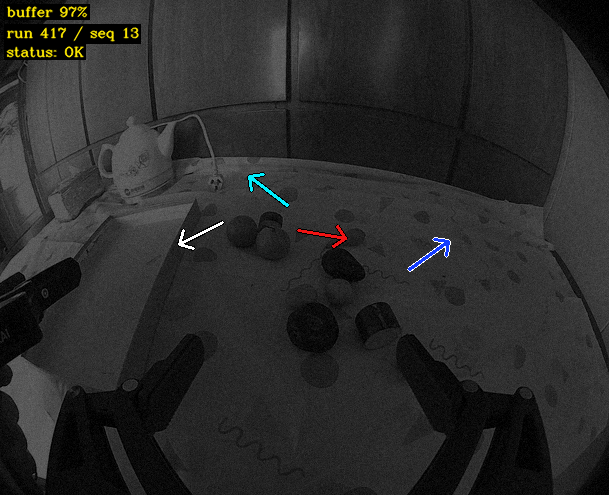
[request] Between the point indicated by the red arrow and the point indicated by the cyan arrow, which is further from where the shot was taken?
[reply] point indicated by the cyan arrow
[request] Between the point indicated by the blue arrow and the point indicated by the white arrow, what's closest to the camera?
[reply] point indicated by the white arrow
